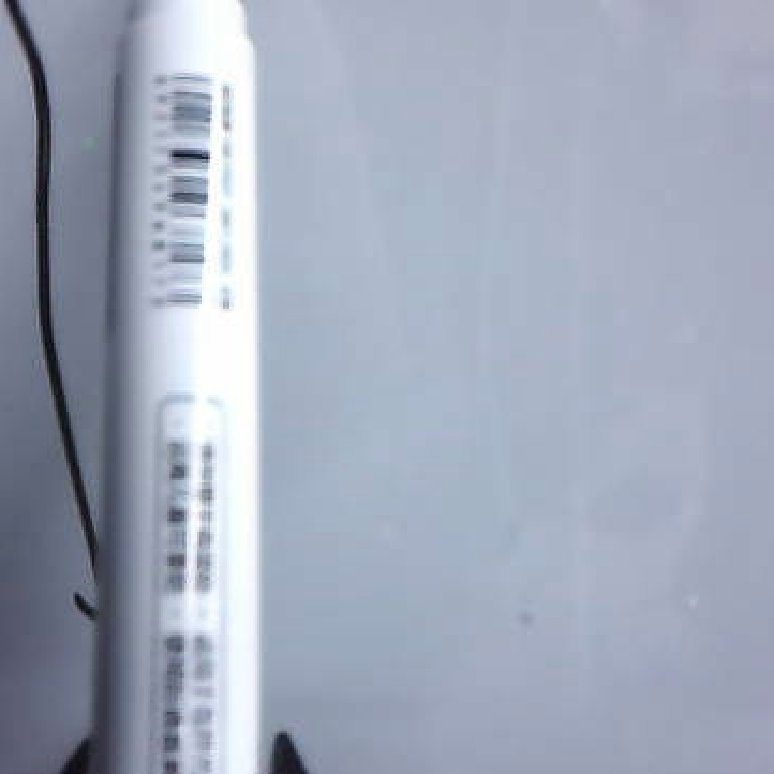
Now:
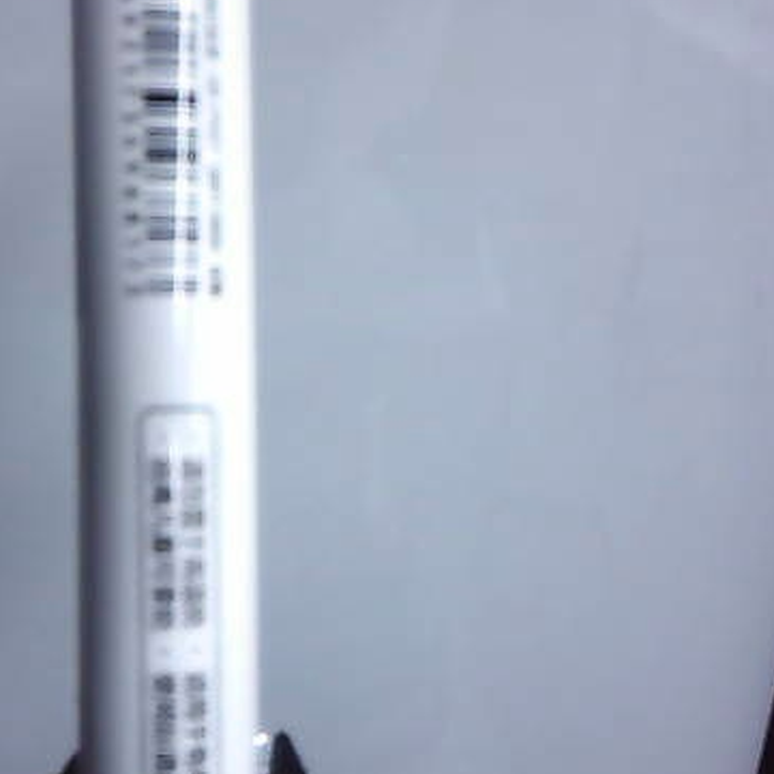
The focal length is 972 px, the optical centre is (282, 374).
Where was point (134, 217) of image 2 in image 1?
moved
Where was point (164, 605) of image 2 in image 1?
moved
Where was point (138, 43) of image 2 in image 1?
moved
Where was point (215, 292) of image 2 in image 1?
moved
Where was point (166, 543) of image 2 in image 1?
moved
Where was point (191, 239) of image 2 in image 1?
moved
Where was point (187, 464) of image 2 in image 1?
moved
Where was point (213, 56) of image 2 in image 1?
moved
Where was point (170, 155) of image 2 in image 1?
moved
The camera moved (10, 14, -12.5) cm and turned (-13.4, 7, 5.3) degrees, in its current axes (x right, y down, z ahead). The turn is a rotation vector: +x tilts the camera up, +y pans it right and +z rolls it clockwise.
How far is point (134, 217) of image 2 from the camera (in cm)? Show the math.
In image 1: it moved, so can't triangulate
Depth by eye ≈ 7.2 cm
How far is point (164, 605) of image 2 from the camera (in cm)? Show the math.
In image 1: it moved, so can't triangulate
Depth by eye ≈ 7.4 cm
